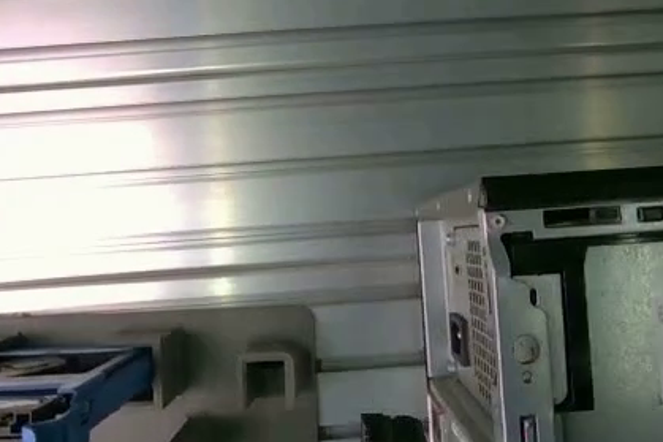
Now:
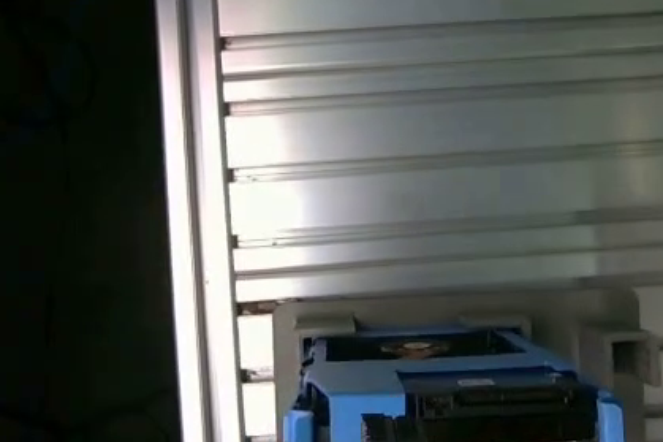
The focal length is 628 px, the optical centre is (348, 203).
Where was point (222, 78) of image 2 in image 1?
out of view
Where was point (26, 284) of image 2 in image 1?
out of view
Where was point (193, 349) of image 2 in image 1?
out of view
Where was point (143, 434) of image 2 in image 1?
out of view
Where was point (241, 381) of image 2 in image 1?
out of view
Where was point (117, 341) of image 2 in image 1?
hidden
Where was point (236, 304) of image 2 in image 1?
out of view
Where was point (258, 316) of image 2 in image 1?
out of view
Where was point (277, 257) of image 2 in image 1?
out of view
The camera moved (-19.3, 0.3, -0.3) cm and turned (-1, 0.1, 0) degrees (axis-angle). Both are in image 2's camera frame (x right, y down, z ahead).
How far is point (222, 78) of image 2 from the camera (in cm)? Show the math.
Match in image 1: out of view, so can't triangulate
Estimated depth ≈ 37.8 cm
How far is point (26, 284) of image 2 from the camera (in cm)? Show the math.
Match in image 1: out of view, so can't triangulate
Estimated depth ≈ 117.2 cm
